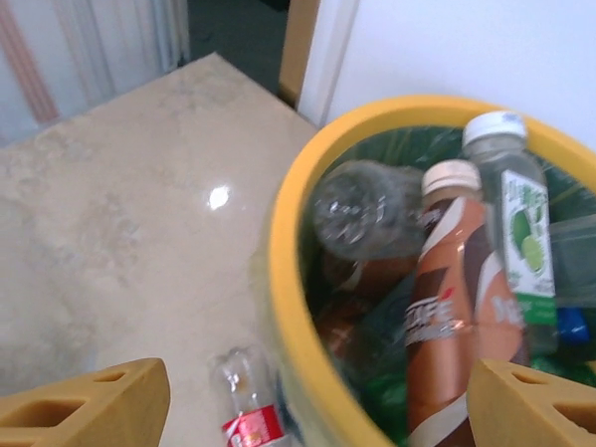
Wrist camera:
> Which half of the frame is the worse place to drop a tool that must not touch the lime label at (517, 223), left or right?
Right
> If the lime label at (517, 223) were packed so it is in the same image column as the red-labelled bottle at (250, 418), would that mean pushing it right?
No
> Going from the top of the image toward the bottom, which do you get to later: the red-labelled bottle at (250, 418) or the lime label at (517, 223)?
The red-labelled bottle
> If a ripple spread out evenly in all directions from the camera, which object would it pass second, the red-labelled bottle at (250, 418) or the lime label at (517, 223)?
The red-labelled bottle
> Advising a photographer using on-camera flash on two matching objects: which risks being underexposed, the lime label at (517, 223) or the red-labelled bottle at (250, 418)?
The red-labelled bottle
